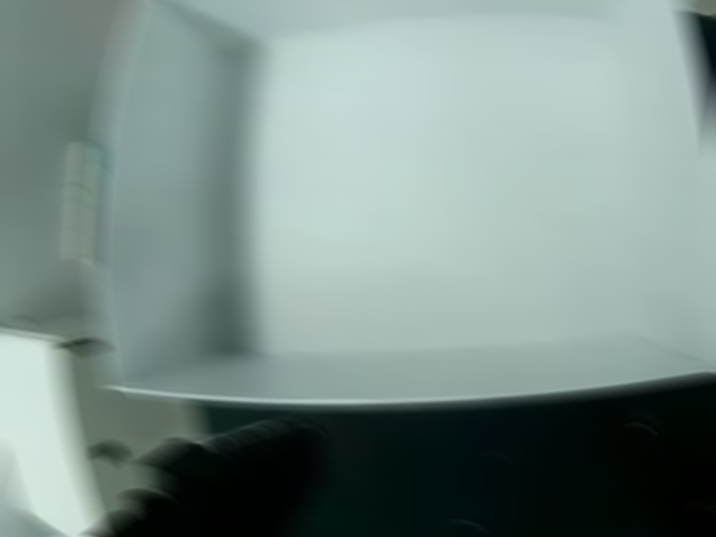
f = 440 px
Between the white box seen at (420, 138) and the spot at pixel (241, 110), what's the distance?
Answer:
About 17.6 centimetres.
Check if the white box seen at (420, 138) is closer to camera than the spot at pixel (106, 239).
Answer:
No.
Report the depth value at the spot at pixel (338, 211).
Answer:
About 36.0 centimetres.
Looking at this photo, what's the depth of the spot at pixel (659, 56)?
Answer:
About 20.6 centimetres.
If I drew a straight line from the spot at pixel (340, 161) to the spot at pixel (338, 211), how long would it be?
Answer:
About 4.2 centimetres.
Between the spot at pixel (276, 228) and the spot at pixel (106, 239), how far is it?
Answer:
About 15.2 centimetres.
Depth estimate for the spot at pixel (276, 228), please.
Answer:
About 37.5 centimetres.
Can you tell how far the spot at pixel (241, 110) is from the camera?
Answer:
About 38.8 centimetres.
